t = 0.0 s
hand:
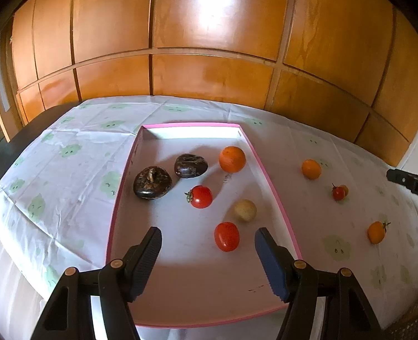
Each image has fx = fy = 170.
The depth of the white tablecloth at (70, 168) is 238 mm.
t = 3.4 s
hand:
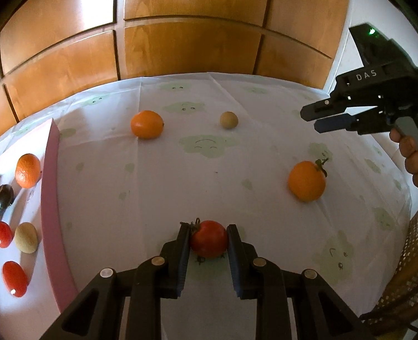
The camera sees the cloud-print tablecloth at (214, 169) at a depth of 172 mm.
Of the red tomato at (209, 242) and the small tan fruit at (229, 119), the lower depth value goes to the red tomato.
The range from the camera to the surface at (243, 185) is 162 mm.
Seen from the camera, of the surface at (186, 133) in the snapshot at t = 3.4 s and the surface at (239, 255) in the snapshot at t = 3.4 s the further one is the surface at (186, 133) in the snapshot at t = 3.4 s.
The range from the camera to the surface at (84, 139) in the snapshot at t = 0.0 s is 303 mm.
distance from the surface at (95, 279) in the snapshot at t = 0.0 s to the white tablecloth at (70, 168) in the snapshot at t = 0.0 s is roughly 276 mm
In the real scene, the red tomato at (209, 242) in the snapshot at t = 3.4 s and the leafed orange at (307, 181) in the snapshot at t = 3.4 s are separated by 107 mm, point to point.
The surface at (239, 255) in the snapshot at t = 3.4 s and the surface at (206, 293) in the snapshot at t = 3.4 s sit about 45 mm from each other.
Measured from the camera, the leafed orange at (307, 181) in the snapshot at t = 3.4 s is 141 mm away.
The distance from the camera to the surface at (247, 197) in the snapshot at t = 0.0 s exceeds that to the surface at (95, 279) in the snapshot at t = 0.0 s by 166 mm.
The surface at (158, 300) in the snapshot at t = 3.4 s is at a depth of 50 mm.
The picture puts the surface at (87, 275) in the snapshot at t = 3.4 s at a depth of 83 mm.
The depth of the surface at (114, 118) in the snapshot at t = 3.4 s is 218 mm.
